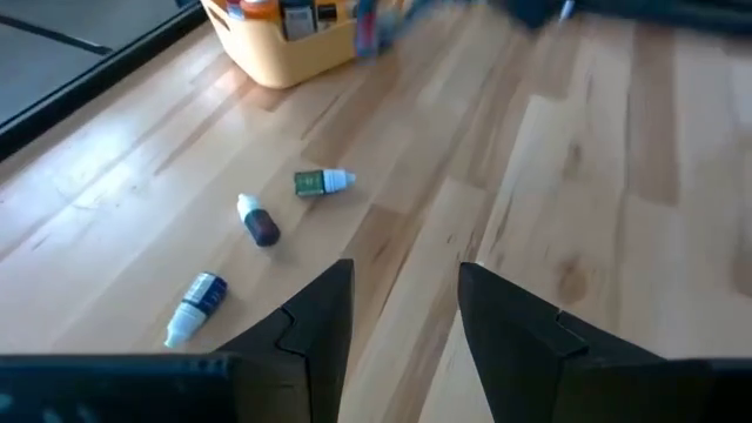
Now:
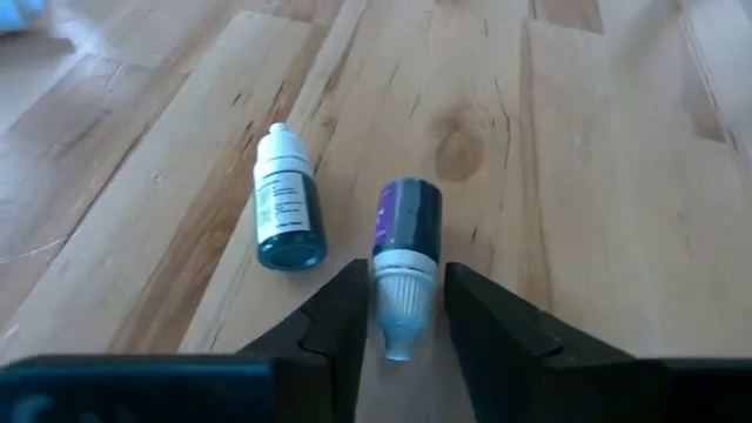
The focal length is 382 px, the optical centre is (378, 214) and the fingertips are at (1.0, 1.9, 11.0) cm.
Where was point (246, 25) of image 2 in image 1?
[450, 188]
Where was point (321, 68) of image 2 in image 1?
[493, 222]
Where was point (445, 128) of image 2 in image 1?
[564, 270]
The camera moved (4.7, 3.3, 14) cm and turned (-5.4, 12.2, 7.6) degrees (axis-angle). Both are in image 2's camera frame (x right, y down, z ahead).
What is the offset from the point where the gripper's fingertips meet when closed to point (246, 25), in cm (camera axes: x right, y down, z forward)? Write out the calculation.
Same point in image 1: (450, 188)
Lens distortion: small
With the camera's turn undone = (450, 188) rotated by (5.4, -12.2, -7.6) degrees = (362, 148)
Shift in y = 148 − 25 = 123 px
Pixels from centre = 148 − 214 = -66 px
Depth = (focal length × move down − pixels from centre × move ahead) / shift = (382 × 3.3 − (-66) × 14) / 123 = (1260.6 − (-924)) / 123 = 2184.6 / 123 = 17.8 cm
Right of the camera ≈ -6.2 cm
Down from the camera ≈ -9.0 cm
From the fingertips = (right, down, depth) − fingertips = (-6.2, -9.0, 17.8) − (1.0, 1.9, 11.0) = (-7.2, -10.9, 6.8) cm
Between the fingers? no
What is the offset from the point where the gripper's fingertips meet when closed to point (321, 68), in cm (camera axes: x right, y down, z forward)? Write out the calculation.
Same point in image 1: (493, 222)
Lens distortion: small
With the camera's turn undone = (493, 222) rotated by (5.4, -12.2, -7.6) degrees = (407, 177)
Shift in y = 177 − 68 = 109 px
Pixels from centre = 177 − 214 = -37 px
Depth = (focal length × move down − pixels from centre × move ahead) / shift = (382 × 3.3 − (-37) × 14) / 109 = (1260.6 − (-518)) / 109 = 1778.6 / 109 = 16.3 cm
Right of the camera = (x − centre x) × depth / focal length = (321 − 378) × 16.3 / 382 = -2.4 cm
Down from the camera = (y − centre y) × depth / focal length = (68 − 214) × 16.3 / 382 = -6.2 cm
From the fingertips = (right, down, depth) − fingertips = (-2.4, -6.2, 16.3) − (1.0, 1.9, 11.0) = (-3.4, -8.1, 5.3) cm
Between the fingers? no
